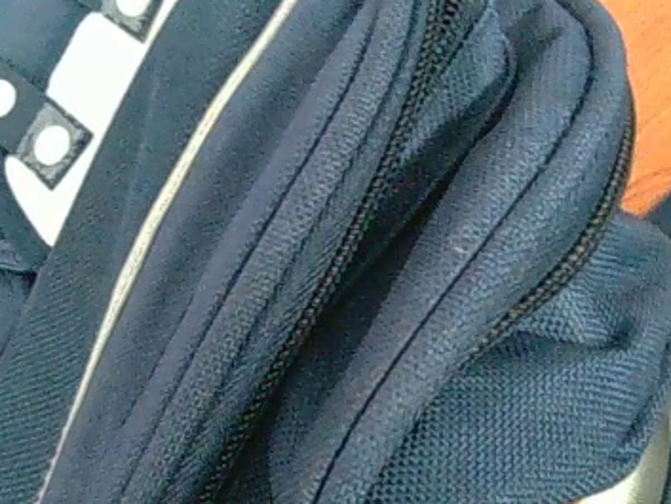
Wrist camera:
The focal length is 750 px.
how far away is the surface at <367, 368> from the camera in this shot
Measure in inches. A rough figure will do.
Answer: 3
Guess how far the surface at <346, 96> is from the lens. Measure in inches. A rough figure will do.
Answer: 4
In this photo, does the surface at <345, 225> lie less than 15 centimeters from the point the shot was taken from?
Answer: Yes.
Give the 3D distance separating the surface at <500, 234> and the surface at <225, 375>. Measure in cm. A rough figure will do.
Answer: 4
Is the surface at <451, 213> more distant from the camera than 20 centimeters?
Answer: No.
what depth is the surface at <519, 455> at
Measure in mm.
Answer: 88
